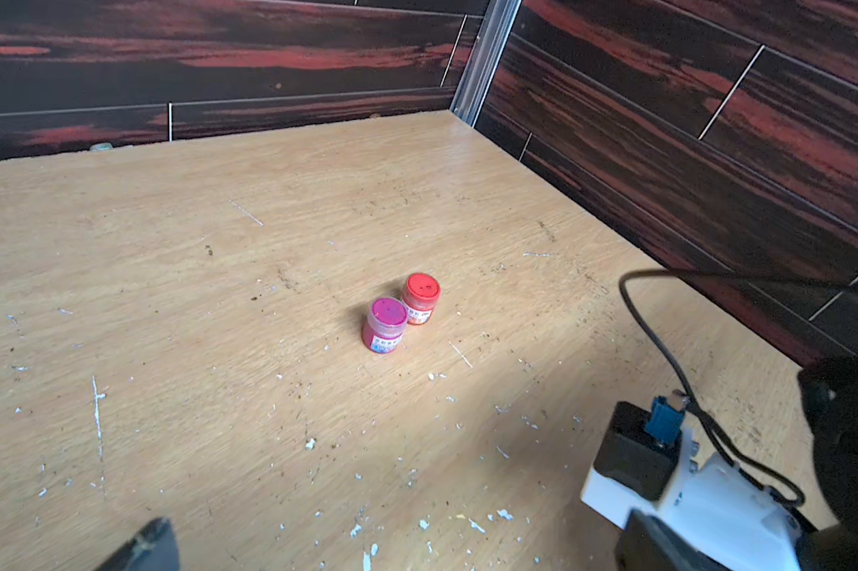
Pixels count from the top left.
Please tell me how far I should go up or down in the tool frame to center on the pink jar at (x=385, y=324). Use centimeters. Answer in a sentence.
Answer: It's 10.8 centimeters down.
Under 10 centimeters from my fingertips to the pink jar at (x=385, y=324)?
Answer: No.
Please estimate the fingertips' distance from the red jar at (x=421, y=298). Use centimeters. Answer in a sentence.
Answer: Distance is 30.9 centimeters.
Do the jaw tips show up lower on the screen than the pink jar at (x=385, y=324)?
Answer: Yes.
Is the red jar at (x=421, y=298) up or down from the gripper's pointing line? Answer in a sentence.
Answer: Shift down.
